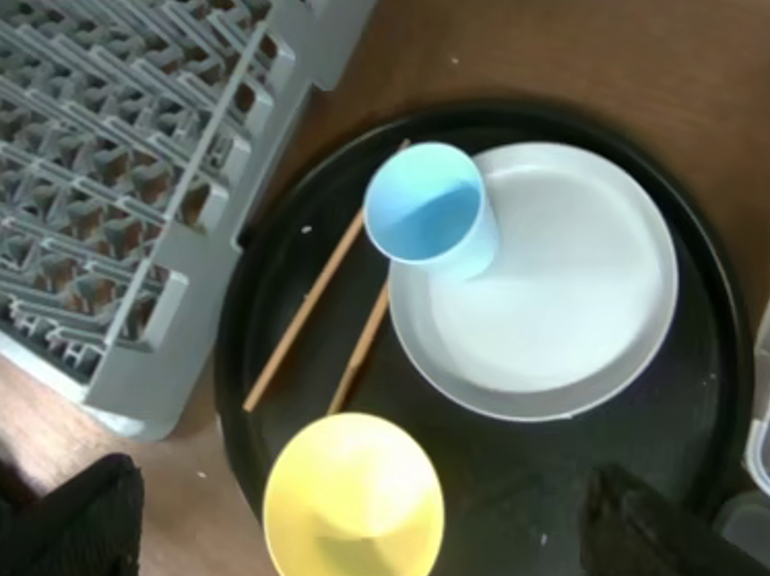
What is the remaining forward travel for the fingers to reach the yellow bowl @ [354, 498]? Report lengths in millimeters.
273 millimeters.
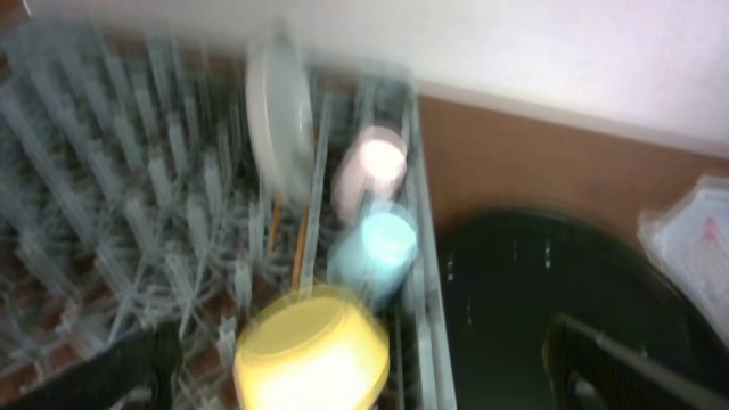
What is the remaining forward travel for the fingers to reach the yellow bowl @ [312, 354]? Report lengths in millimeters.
103 millimeters.
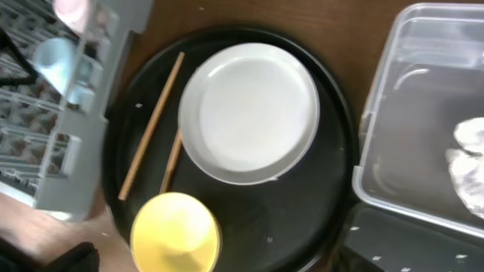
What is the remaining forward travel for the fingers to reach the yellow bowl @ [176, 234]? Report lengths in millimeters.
277 millimeters.
